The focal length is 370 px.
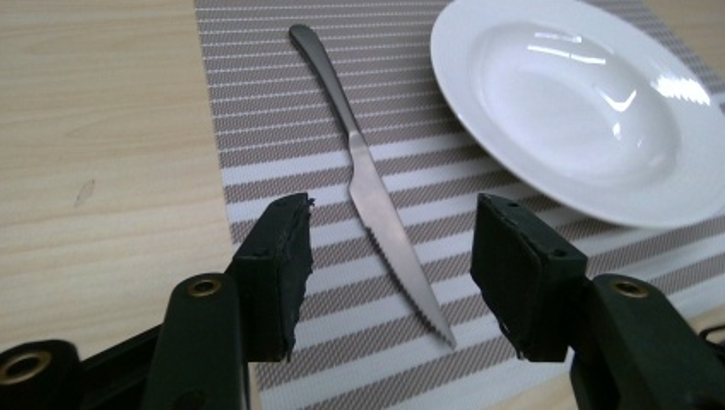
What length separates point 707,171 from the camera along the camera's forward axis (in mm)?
229

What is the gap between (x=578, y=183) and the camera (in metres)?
0.21

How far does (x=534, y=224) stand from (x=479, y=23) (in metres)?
0.23

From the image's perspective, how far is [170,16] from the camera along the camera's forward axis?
0.25 meters

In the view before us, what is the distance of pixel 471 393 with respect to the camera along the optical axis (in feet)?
0.56

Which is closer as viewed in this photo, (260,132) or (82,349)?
(82,349)

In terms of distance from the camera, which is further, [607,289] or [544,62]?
[544,62]

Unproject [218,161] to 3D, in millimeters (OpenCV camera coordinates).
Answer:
(-79, -24, 204)

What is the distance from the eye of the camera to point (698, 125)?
0.25 m

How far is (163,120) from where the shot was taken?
0.21m

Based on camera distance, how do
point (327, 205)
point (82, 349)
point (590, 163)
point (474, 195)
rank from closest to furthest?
point (82, 349), point (327, 205), point (474, 195), point (590, 163)

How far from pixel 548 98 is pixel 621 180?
0.08 metres

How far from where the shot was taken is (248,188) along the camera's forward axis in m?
0.20

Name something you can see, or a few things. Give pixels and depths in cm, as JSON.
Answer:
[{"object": "knife", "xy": [371, 181], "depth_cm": 21.4}]

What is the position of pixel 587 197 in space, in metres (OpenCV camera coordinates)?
(0.122, -0.004, 0.200)

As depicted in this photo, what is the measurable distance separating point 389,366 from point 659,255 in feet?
0.62

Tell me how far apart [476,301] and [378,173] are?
0.09 m

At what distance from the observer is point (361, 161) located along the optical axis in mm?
219
